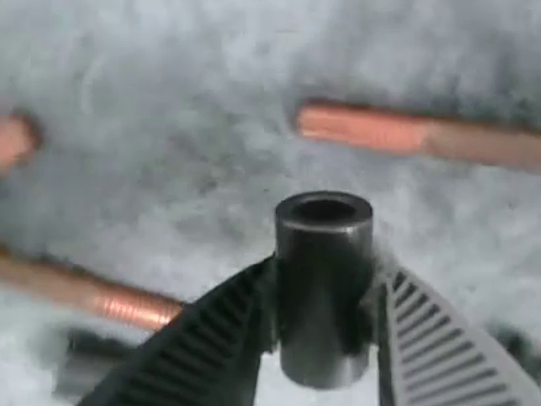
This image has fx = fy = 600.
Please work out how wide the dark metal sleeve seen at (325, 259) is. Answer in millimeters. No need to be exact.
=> 18 mm
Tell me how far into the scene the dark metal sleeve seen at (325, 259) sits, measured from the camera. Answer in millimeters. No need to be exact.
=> 112 mm
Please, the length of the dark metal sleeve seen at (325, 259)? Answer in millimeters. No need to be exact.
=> 40 mm
